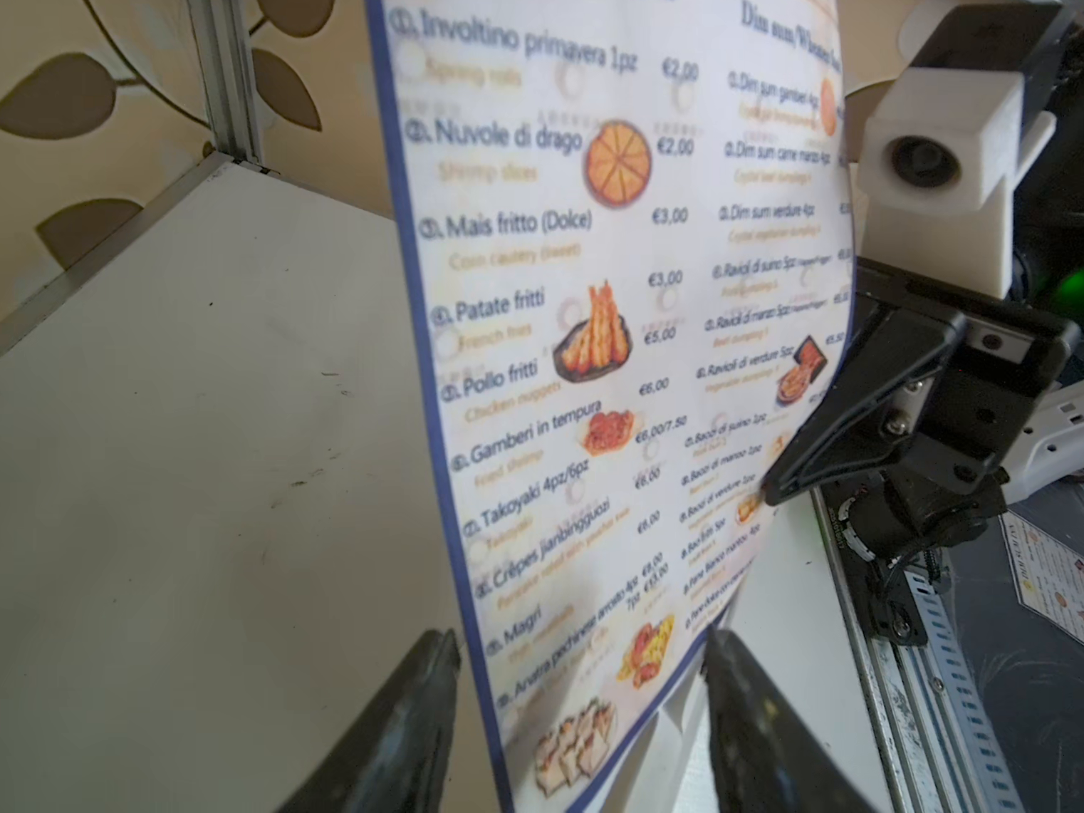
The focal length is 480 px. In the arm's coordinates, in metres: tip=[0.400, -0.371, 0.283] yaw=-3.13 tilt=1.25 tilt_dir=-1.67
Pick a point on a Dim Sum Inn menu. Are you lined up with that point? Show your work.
Dim Sum Inn menu: at (609, 105)
Spot straight below the gripper: (547, 687)
Offset right in the picture ~ -0.016 m, after correcting for the viewing angle (in raw pixels, the point is right of the landing spot)
Offset up in the picture ~ 0.070 m
Picture right, in the arm's axes = (cos(yaw), sin(yaw)) = (cos(-3.13), sin(-3.13)) = (-1.000, -0.012)
Picture up, in the arm's axes = (-sin(yaw), cos(yaw)) = (0.012, -1.000)
Move = offset right * picture right + offset up * picture up = -0.016 * (-1.000, -0.012) + 0.070 * (0.012, -1.000) = (0.017, -0.070) m
New position = tip + move = (0.400, -0.371) + (0.017, -0.070) = (0.417, -0.441) m
Length of the move = sqrt(0.017**2 + (-0.070)**2) = 0.072 m
Lined up (within 0.02 m)? 0.072 >= 0.02, so no
